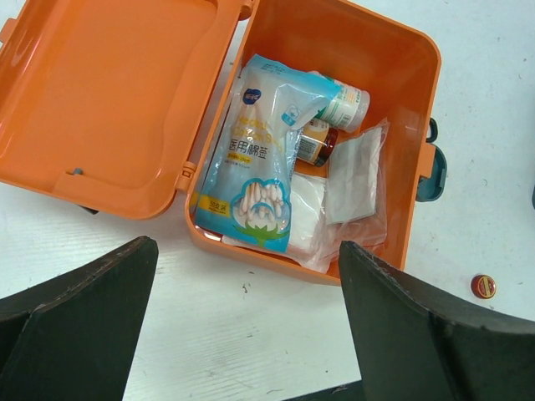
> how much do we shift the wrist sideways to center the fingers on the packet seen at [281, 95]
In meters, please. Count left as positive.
-0.023
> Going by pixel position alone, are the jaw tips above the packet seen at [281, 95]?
No.
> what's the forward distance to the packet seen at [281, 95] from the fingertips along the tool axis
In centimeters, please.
18.9
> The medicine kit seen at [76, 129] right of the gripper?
No.
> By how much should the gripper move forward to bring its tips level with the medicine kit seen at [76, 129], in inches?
4.9
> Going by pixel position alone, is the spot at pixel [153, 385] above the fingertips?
No.
